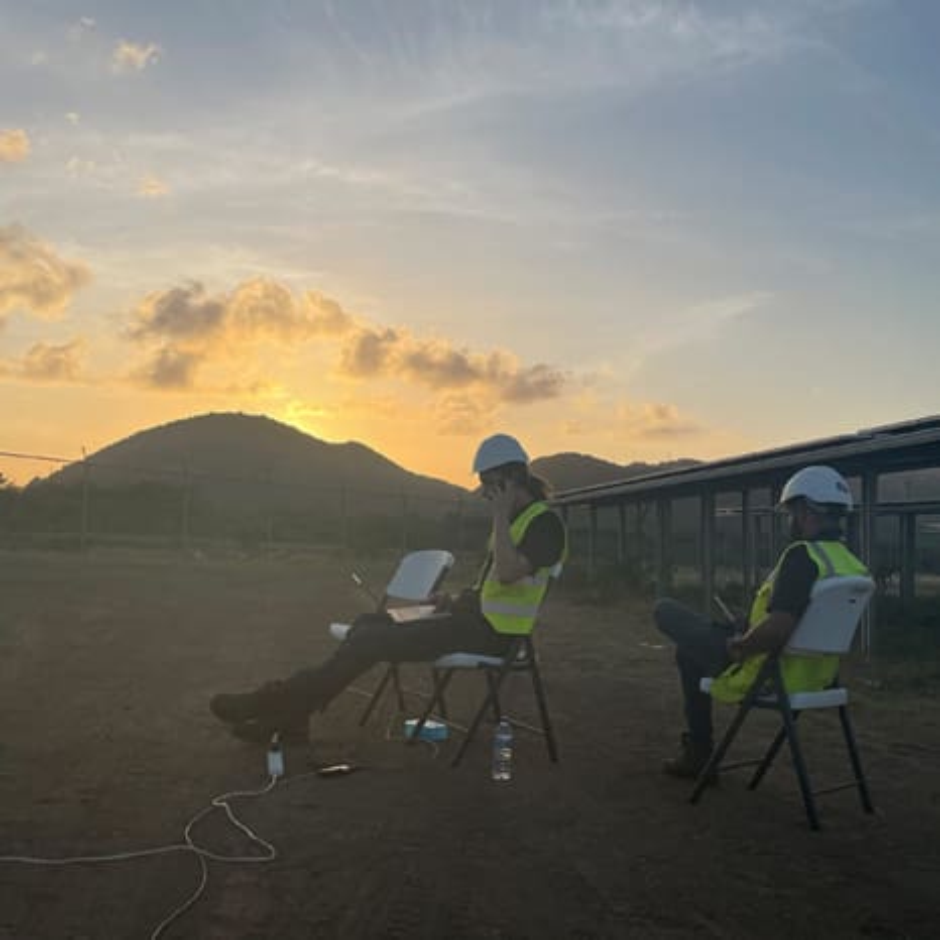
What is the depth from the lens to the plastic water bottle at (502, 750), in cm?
607.4
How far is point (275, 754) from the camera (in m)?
5.79
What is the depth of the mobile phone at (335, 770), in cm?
578.5
